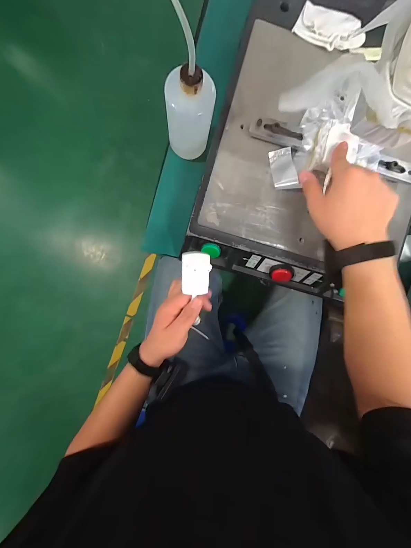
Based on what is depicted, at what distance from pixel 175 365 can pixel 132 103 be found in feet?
3.716

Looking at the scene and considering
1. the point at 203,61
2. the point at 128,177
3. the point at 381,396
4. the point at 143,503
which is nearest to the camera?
the point at 381,396

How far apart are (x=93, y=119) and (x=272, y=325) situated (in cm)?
107.5

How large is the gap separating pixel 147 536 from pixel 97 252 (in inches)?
38.61

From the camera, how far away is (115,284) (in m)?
1.144

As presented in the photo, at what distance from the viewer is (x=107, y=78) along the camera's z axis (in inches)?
37.45

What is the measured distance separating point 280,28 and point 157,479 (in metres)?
0.777

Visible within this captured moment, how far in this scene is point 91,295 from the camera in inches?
42.27

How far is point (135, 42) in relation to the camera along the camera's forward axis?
1.024m

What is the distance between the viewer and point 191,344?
50.7 cm

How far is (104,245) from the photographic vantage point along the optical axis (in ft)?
3.575

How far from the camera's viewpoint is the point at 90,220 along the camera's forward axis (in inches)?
42.56

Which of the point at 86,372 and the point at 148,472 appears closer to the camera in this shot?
the point at 148,472

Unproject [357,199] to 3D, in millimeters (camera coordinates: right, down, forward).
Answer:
(194, -95, 286)

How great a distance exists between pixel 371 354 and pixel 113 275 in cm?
107.5

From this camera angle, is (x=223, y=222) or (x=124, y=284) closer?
(x=223, y=222)

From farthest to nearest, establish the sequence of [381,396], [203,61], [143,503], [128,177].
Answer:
[128,177] > [203,61] > [143,503] > [381,396]

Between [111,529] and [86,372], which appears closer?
[111,529]

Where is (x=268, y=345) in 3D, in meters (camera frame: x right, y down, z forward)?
(0.157, 0.179, 0.564)

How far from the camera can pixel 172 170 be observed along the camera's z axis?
435 mm

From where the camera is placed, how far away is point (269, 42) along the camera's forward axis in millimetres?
370

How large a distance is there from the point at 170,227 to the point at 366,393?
16.75 inches

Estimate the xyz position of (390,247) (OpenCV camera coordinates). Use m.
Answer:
(0.236, -0.033, 0.287)
